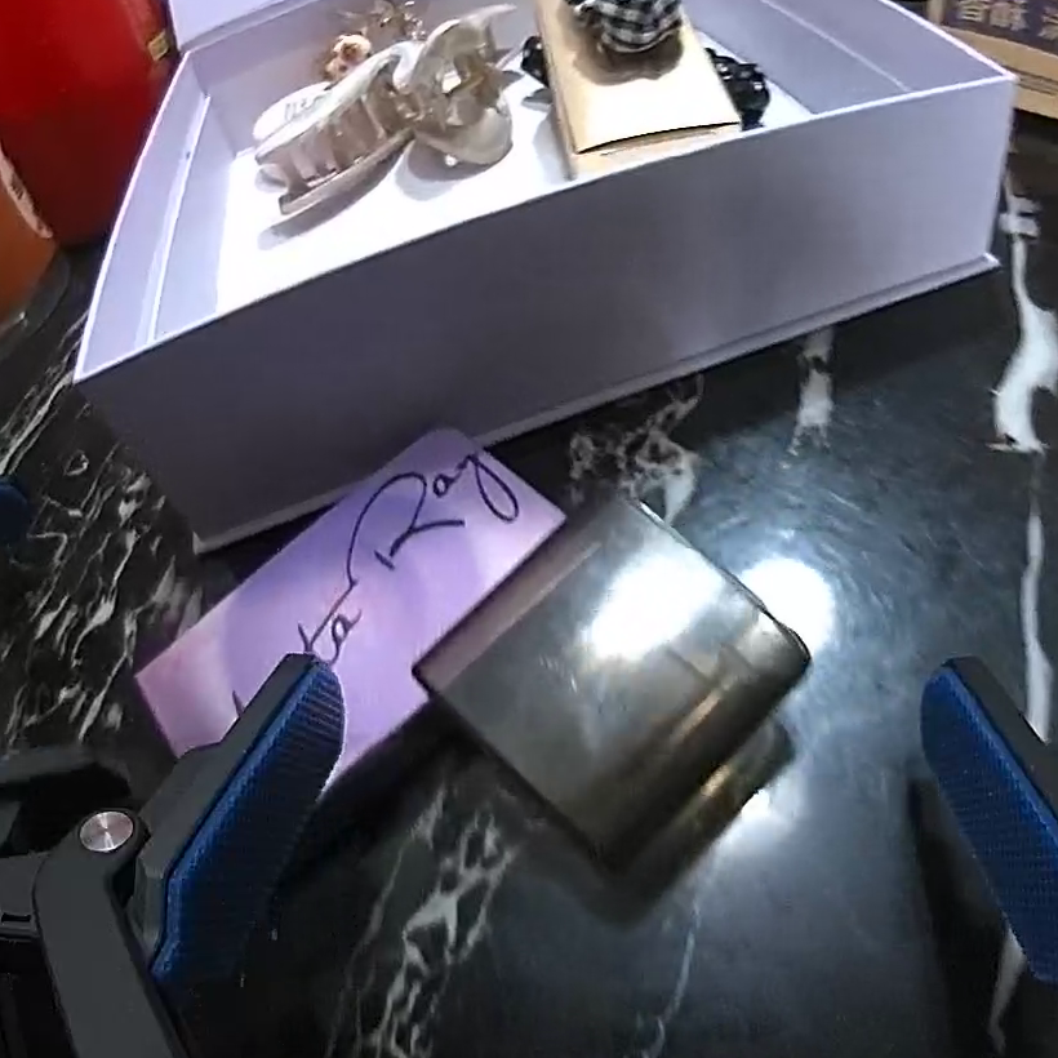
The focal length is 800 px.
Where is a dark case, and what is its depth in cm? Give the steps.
Position in the image: (617, 705)
Endpoints: (513, 771), (717, 566)
Apparent size = √((717 − 513)² + (771 − 566)²) = 289 px
Actual size ≈ 4.1 cm
Distance = focal length × actual size ÷ apparent size = 800 × 4.1 ÷ 289 = 11.3 cm
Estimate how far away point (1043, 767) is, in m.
0.081
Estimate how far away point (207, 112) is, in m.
0.272
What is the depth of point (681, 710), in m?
0.103
